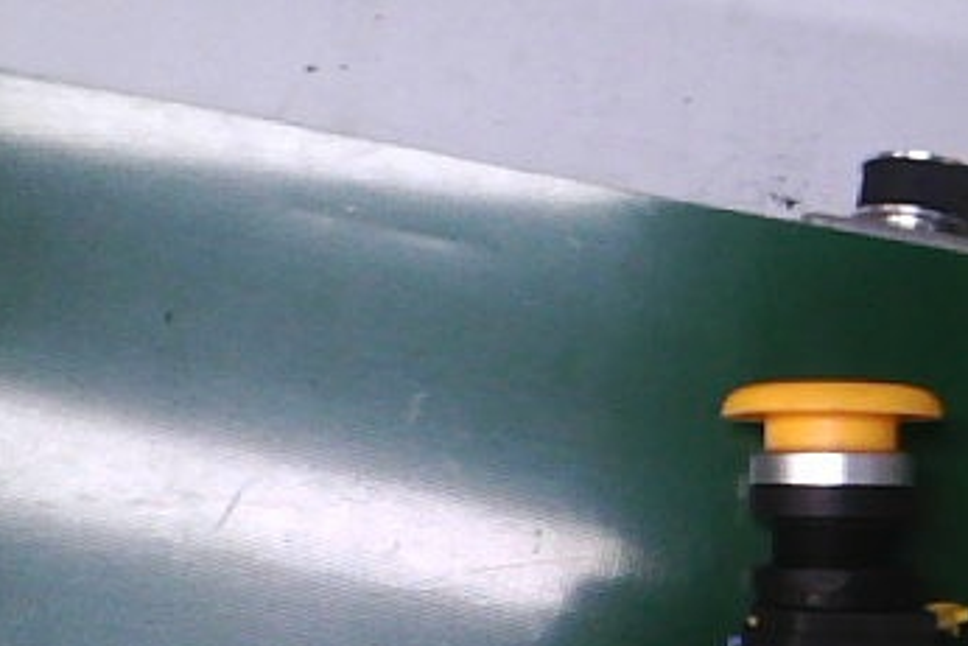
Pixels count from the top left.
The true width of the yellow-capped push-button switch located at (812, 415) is 1.3 centimeters.
